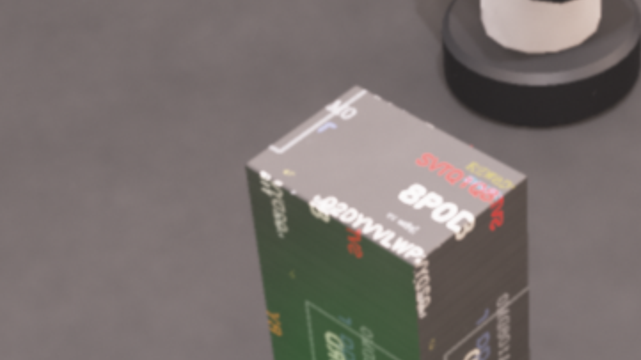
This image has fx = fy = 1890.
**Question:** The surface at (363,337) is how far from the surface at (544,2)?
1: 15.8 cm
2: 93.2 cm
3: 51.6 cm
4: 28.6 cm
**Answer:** 4

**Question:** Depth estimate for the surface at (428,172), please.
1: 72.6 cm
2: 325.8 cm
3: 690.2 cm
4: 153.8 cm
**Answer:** 1

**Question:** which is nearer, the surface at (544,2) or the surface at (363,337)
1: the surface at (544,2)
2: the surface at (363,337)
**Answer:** 2

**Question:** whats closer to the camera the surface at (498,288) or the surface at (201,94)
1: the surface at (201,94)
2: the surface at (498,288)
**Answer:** 2

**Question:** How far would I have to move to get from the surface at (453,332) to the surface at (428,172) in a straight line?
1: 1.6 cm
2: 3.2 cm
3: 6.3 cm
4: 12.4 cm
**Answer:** 3

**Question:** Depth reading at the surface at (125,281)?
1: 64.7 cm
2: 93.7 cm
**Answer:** 2

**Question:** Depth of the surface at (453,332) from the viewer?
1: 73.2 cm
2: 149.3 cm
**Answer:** 1

